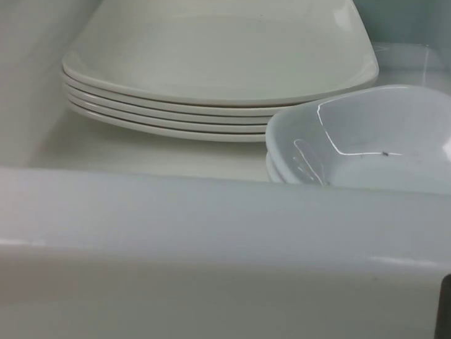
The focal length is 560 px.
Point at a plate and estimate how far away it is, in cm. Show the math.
Position in the image: (182, 43)
Edge pixels: (77, 37), (372, 49)
Size in the image = √((372 − 77)² + (49 − 37)²) = 295 px
Physical size ≈ 23.8 cm
Depth = focal length × physical size ÷ size in the image = 560 × 23.8 ÷ 295 = 45.2 cm
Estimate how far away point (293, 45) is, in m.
0.486
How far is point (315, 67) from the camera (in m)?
0.454
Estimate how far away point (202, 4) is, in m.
0.539
